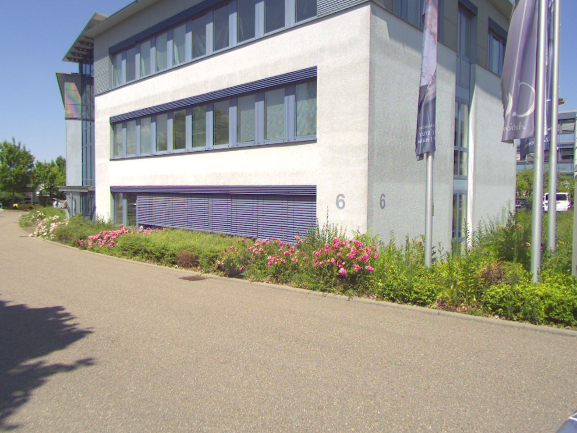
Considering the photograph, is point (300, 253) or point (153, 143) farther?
point (153, 143)

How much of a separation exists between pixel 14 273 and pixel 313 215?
303 inches

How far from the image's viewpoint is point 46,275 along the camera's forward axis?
8.69 meters

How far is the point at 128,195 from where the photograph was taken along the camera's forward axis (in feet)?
63.9

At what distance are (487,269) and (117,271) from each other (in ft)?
23.7

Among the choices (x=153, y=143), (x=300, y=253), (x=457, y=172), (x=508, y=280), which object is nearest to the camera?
(x=508, y=280)

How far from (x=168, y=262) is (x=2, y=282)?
378cm

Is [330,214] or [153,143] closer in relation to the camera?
[330,214]

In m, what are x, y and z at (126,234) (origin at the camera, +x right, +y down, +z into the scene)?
(-4.87, 0.52, 12.66)

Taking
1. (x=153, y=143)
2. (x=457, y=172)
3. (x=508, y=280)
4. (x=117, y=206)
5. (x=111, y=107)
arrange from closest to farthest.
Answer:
(x=508, y=280)
(x=457, y=172)
(x=153, y=143)
(x=111, y=107)
(x=117, y=206)

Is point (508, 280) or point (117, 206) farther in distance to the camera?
point (117, 206)

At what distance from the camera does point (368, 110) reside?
36.8 feet

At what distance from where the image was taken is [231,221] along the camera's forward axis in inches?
584

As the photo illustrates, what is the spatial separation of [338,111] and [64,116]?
22.6 metres

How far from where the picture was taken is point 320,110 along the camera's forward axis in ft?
39.7

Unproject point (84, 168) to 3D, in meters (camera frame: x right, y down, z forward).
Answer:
(-13.85, -3.17, 28.11)

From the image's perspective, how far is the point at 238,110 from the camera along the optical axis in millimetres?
14513

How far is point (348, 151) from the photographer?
11628mm

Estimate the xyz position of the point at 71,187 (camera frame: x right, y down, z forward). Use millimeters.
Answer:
(-12619, -1616, 23986)

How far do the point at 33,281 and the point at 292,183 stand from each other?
7.36 meters

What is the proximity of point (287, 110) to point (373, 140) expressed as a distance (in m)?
3.02

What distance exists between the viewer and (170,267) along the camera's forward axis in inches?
396

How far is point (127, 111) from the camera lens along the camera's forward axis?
61.8ft
